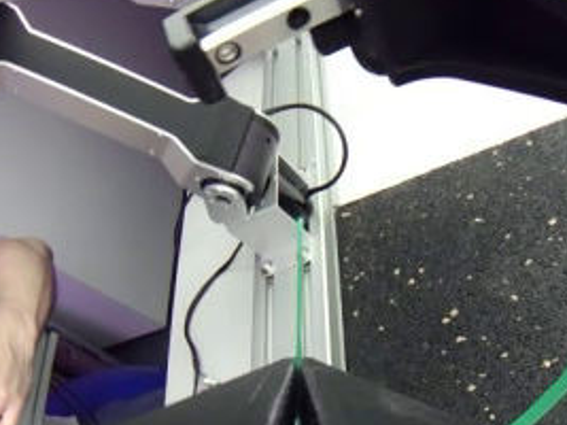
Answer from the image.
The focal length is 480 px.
(1) Camera distance of the surface at x=209, y=353?
Solution: Looks like 19.3 inches.
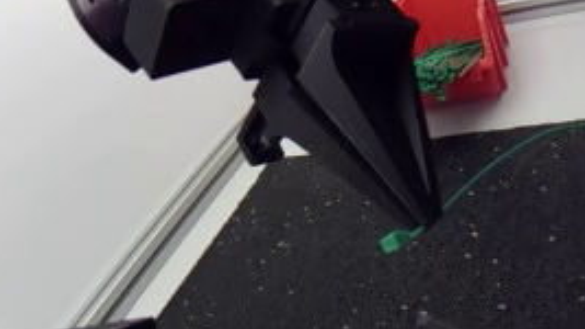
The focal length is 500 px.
(2) Camera distance of the red box at x=448, y=23?
Solution: Looks like 29.0 inches.
